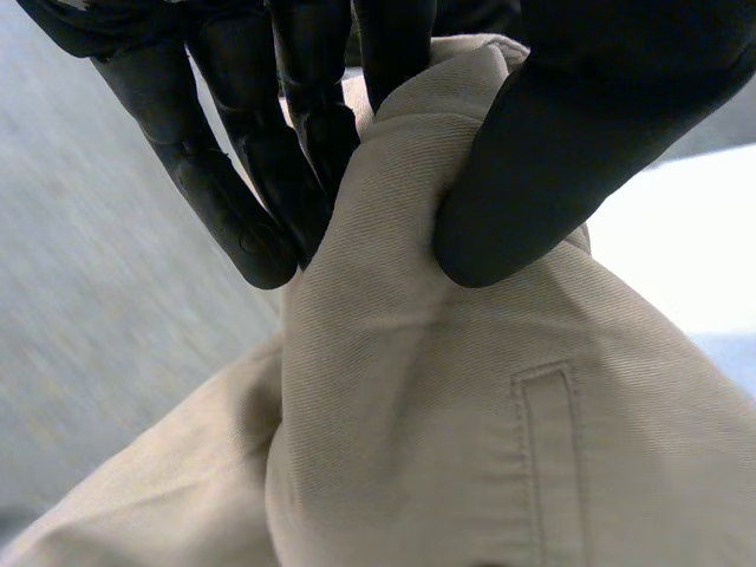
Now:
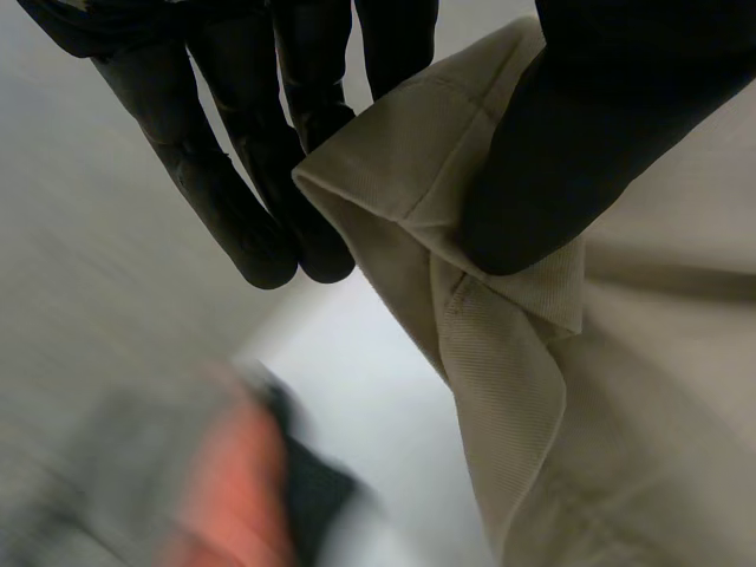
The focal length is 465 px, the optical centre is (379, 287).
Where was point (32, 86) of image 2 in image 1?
[32, 187]
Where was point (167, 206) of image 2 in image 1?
[124, 305]
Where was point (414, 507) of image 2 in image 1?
out of view
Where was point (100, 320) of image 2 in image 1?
[28, 403]
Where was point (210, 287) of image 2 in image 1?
[147, 388]
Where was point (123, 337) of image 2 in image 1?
[45, 423]
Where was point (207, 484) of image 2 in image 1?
out of view
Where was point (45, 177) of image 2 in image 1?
[18, 264]
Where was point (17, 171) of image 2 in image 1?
out of view
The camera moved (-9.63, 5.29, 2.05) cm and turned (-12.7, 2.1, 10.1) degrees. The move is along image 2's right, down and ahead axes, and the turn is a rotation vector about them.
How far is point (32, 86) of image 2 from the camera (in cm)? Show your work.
Same point in image 1: (32, 187)
Lens distortion: small
Corrected for the turn = (32, 187) rotated by (12.7, -2.1, -10.1) degrees = (-41, 140)
Disparity in x = -41 - 32 = -73 px
Pixels from centre = -41 - 379 = -420 px
Depth = (focal length · move right - pixels from centre · move ahead) / disparity = (465 · (-9.63) - (-420) · 2.05) / (-73) = (-4477.95 - (-861)) / (-73) = -3616.95 / (-73) = 49.5 cm
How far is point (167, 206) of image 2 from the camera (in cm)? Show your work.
Same point in image 1: (124, 305)
Lens distortion: small
Corrected for the turn = (124, 305) rotated by (12.7, -2.1, -10.1) degrees = (98, 248)
Disparity in x = 98 - 167 = -69 px
Pixels from centre = 98 - 379 = -281 px
Depth = (focal length · move right - pixels from centre · move ahead) / disparity = (465 · (-9.63) - (-281) · 2.05) / (-69) = (-4477.95 - (-576.05)) / (-69) = -3901.9 / (-69) = 56.5 cm
